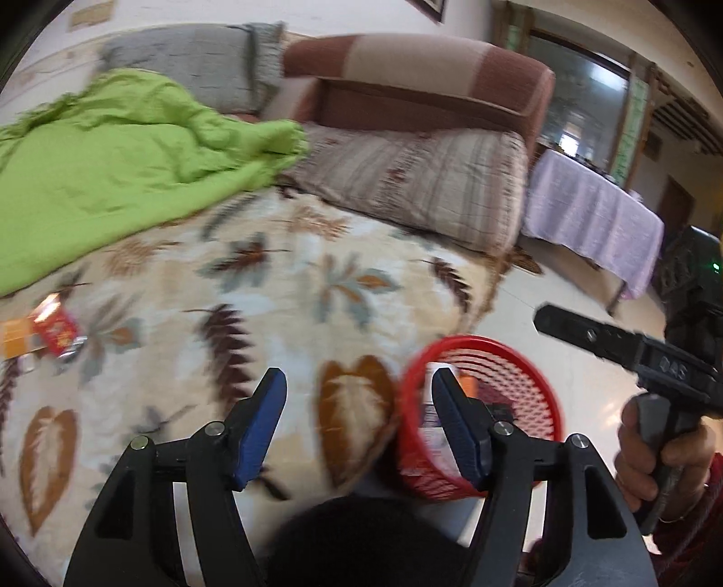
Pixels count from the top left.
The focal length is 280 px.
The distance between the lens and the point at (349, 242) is forty-eight centimetres.
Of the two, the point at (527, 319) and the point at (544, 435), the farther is the point at (527, 319).
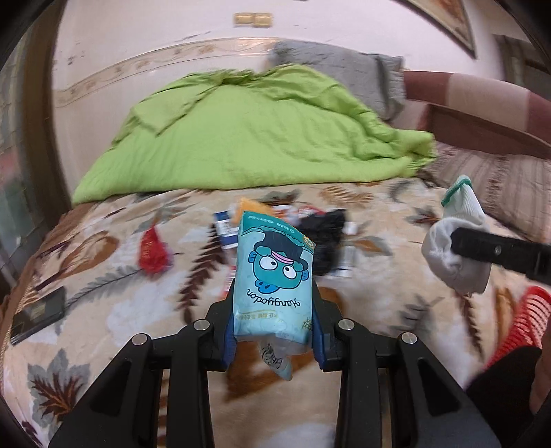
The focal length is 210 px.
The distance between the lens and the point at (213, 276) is twenty-seven centimetres.
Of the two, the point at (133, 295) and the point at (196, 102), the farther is the point at (196, 102).
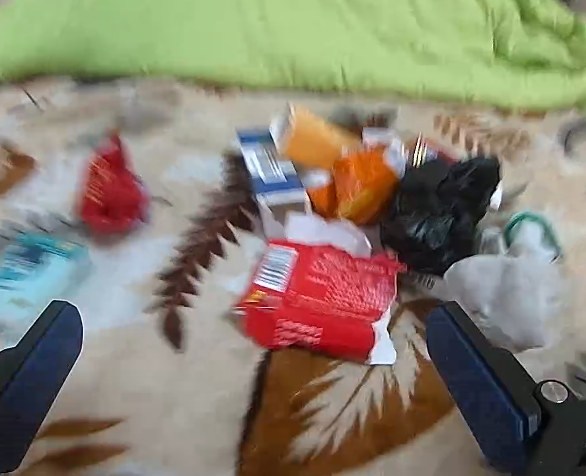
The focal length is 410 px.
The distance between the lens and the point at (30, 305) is nineteen centimetres.
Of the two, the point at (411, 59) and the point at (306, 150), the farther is the point at (411, 59).
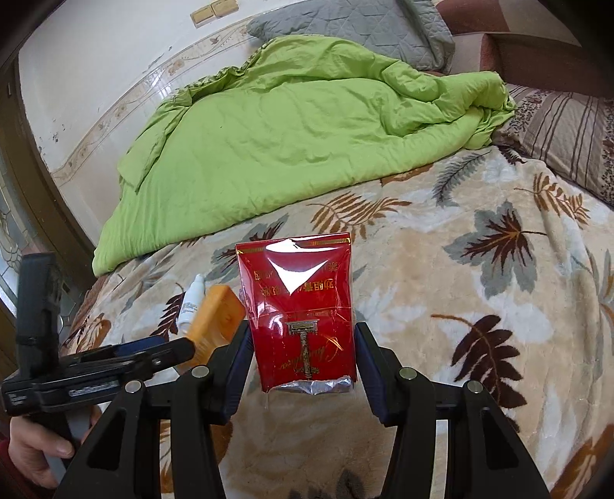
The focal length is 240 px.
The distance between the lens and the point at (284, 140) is forty-eight centimetres.
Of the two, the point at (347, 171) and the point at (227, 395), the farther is the point at (347, 171).
